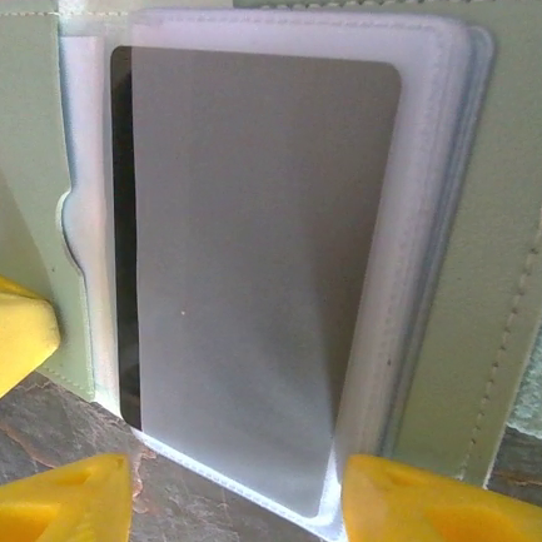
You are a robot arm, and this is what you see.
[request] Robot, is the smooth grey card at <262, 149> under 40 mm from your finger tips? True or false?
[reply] false
